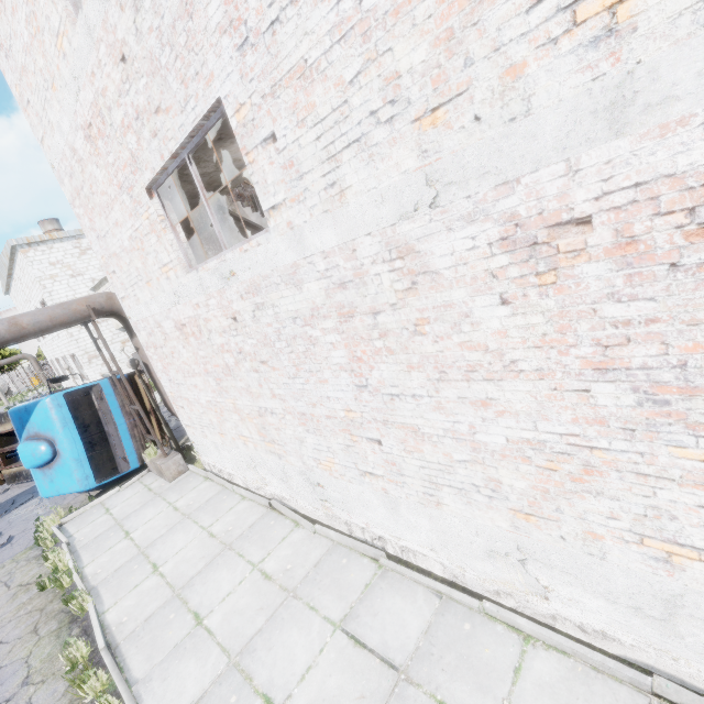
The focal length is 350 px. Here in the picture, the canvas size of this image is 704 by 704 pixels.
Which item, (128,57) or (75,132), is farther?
(75,132)

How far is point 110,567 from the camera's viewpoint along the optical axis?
7129mm

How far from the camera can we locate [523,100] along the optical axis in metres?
2.09

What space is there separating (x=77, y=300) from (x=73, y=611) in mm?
6606

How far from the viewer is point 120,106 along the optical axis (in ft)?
16.2

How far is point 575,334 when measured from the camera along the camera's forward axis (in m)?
2.43

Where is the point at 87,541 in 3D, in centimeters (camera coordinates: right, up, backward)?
(-625, -449, -832)

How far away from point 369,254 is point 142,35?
380 cm

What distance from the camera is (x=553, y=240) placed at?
2287 millimetres

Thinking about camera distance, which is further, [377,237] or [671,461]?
[377,237]

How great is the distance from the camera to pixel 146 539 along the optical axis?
762 cm

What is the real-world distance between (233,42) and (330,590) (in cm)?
654

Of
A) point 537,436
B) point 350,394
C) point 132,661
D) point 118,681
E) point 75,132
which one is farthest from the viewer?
point 75,132

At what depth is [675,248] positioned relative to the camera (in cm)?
194

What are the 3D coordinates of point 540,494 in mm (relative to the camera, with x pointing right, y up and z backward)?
(1689, -1276, -3152)

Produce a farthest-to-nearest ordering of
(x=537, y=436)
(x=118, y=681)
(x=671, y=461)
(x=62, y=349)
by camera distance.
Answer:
(x=62, y=349) → (x=118, y=681) → (x=537, y=436) → (x=671, y=461)

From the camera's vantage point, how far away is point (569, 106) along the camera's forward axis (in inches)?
77.7

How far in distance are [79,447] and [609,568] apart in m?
11.9

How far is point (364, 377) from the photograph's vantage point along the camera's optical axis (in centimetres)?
402

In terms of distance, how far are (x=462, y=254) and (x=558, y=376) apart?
1.16 meters

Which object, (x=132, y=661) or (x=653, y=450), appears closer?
(x=653, y=450)

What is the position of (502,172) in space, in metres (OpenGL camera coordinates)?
(0.99, 1.18, -2.31)

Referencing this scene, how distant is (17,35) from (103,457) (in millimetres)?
10271
